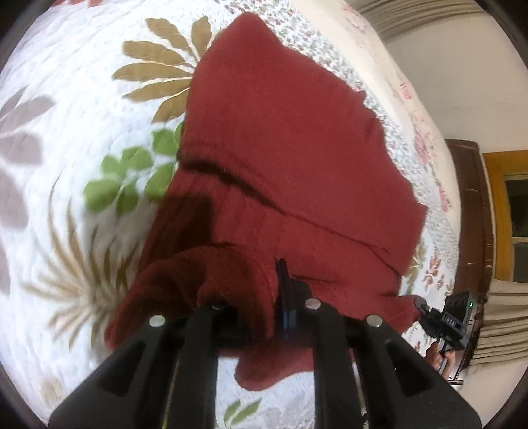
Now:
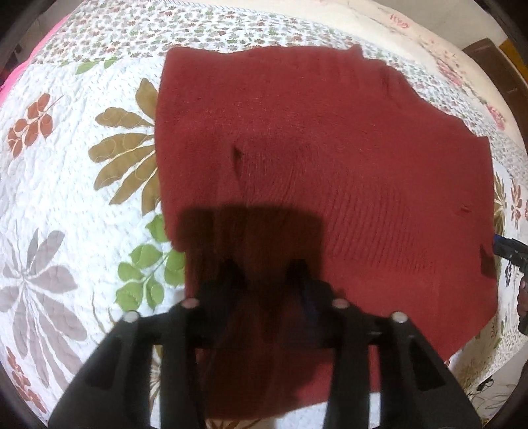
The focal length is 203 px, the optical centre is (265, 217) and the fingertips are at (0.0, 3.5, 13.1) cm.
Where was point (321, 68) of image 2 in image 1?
[332, 93]
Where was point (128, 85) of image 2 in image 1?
[189, 12]
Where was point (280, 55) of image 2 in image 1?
[312, 68]
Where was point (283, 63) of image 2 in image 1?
[311, 75]
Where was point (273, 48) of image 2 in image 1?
[308, 59]
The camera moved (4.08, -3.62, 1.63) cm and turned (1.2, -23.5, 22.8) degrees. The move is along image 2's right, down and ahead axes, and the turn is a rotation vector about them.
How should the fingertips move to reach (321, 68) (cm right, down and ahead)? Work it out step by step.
Match in image 1: (332, 93)
Lens distortion: too large to triangulate
Depth ≈ 16.2 cm
Right of the camera ≈ 5.8 cm
Down from the camera ≈ -15.4 cm
From the fingertips = (right, down, depth) − fingertips = (5.8, -15.4, 16.2) − (0.0, 3.5, 13.1) = (5.8, -18.9, 3.1) cm
Would closing now pinch that exact spot? no
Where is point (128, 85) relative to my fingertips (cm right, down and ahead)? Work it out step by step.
Match in image 1: (189, 12)
Lens distortion: too large to triangulate
Depth ≈ 13.7 cm
Right of the camera ≈ -13.9 cm
Down from the camera ≈ -13.4 cm
From the fingertips = (right, down, depth) − fingertips = (-13.9, -13.4, 13.7) − (0.0, 3.5, 13.1) = (-13.9, -16.9, 0.6) cm
Would closing now pinch that exact spot? no
